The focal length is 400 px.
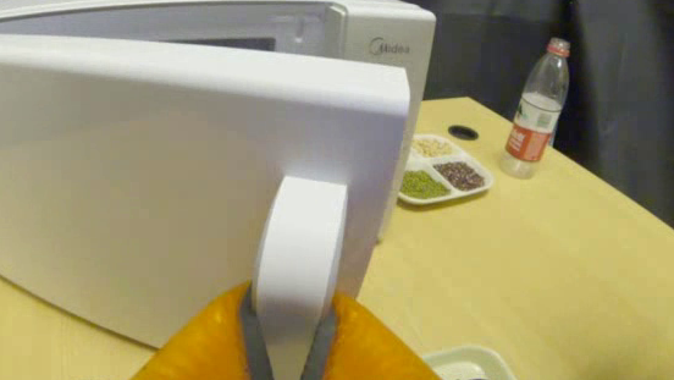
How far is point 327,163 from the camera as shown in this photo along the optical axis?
0.127 metres

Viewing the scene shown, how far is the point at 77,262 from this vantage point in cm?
19.3

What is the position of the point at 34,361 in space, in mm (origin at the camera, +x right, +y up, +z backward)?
(-247, -190, -235)

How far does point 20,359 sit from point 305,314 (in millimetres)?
314

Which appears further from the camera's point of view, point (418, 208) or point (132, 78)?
point (418, 208)

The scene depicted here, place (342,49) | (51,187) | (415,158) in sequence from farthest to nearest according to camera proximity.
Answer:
1. (415,158)
2. (342,49)
3. (51,187)

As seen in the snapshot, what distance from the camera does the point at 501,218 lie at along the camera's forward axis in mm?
498

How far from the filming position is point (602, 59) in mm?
727

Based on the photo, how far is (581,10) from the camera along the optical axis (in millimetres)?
710

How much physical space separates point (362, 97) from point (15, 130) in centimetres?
15.2

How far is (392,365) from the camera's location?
93 millimetres

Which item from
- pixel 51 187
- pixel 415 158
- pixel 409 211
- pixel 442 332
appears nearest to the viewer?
pixel 51 187

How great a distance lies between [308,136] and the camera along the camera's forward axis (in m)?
0.121

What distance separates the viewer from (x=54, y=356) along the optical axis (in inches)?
9.75

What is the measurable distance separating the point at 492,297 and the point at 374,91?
0.353m

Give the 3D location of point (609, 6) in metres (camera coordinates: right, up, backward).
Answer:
(0.671, 0.432, -0.659)

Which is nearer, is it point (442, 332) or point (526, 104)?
point (442, 332)

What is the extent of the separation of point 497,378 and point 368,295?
0.162 m

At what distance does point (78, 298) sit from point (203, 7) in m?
0.257

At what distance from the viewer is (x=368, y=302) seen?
1.218 feet

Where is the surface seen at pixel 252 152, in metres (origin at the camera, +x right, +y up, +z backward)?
(-0.028, 0.014, -0.127)

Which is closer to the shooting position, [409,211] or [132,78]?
[132,78]

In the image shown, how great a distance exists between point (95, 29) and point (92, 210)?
0.467 feet
